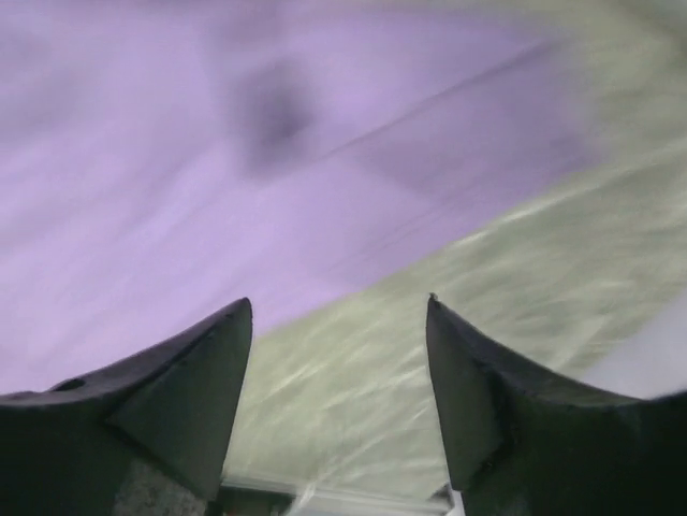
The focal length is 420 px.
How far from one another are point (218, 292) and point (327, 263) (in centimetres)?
7.4

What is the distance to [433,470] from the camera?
0.45m

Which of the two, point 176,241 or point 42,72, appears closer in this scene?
point 42,72

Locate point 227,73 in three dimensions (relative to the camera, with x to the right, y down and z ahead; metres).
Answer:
(-0.057, -0.083, 0.192)

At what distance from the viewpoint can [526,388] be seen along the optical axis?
72 millimetres

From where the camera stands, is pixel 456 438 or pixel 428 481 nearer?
pixel 456 438

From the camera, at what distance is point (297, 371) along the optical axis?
0.33 meters

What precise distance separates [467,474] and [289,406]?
0.28 m

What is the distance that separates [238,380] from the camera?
0.13m

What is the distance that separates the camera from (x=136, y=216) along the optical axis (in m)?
0.23

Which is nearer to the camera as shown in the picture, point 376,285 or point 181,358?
point 181,358

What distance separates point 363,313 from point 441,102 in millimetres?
148

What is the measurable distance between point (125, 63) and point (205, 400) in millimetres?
161

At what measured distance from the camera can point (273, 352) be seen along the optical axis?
311 mm

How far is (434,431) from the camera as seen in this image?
397mm

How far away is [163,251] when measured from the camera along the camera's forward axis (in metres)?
0.25

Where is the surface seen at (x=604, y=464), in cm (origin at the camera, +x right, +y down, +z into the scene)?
(2.9, 2.4, 4.8)
